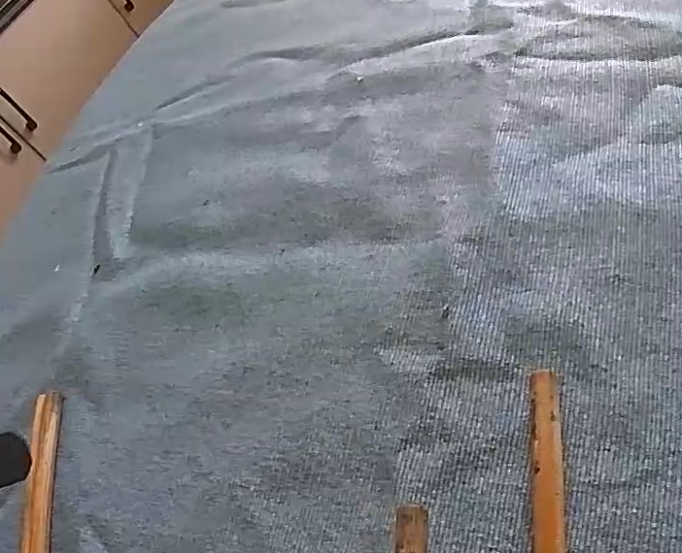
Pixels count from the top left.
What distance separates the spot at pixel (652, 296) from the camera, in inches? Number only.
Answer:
5.7
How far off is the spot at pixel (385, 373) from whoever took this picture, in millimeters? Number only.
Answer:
163
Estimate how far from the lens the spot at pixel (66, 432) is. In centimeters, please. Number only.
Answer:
20.8
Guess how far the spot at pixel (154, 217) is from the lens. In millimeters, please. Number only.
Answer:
263
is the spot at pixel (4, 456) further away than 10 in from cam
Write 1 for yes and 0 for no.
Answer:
0
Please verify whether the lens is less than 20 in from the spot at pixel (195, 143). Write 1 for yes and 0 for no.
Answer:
1
